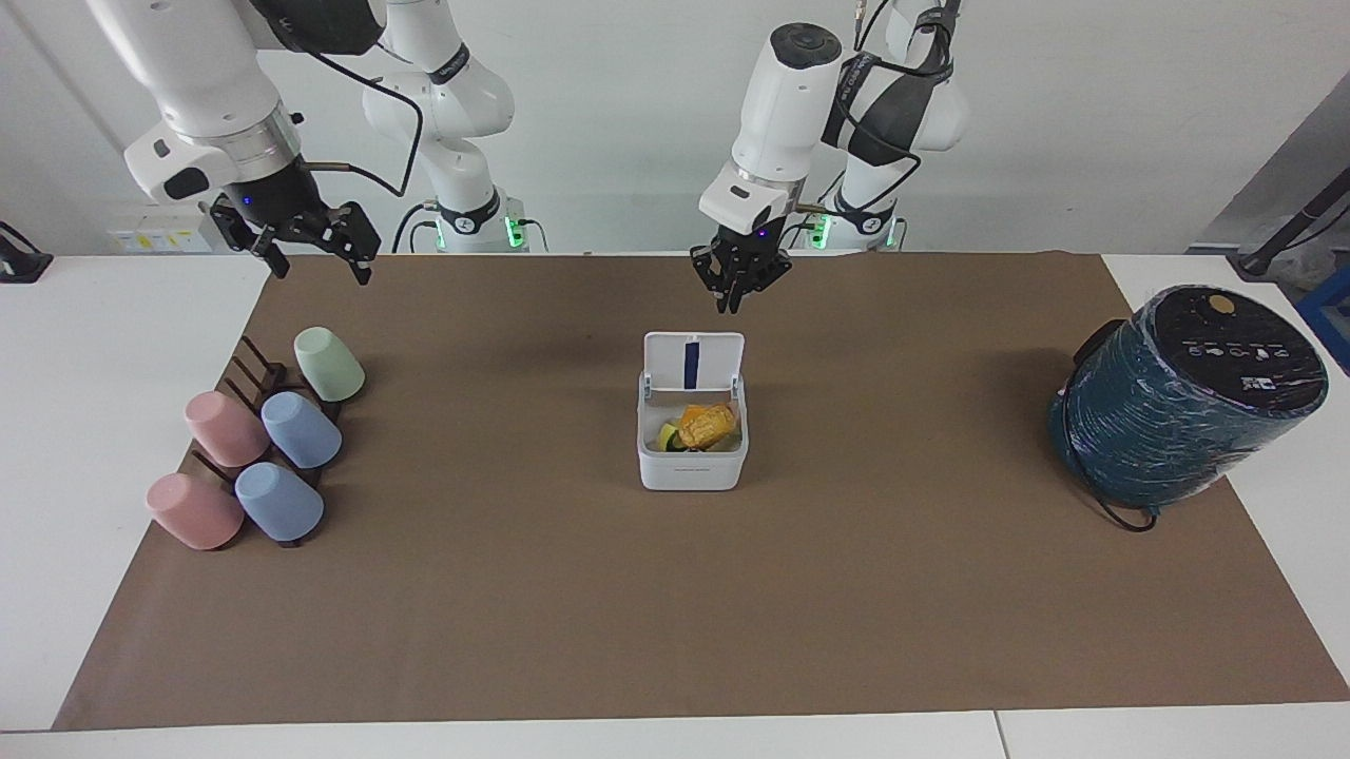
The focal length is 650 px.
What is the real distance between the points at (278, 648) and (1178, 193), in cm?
254.4
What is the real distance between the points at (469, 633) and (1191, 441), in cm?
94.6
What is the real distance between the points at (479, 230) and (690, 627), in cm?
88.7
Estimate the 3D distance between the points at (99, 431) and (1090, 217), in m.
2.51
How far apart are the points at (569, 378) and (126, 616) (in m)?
0.66
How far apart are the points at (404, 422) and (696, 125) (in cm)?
115.2
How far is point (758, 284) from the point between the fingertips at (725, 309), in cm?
6.6
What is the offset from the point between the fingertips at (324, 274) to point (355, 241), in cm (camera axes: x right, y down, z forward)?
6.7, -2.3, -6.5
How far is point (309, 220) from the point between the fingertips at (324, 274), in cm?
9.9
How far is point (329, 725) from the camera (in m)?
0.77
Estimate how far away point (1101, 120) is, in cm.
177.1
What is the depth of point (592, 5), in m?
1.47
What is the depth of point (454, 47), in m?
1.03
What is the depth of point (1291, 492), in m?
0.98
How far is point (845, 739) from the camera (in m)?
0.77
